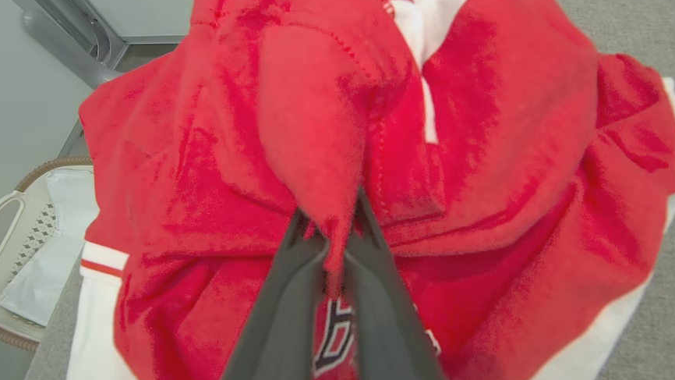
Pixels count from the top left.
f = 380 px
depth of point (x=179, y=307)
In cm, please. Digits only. 13.1
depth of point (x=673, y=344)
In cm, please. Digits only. 13.4
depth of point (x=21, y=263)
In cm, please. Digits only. 48.2
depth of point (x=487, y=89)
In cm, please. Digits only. 12.0
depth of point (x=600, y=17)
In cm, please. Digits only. 20.4
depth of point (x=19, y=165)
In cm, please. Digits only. 52.4
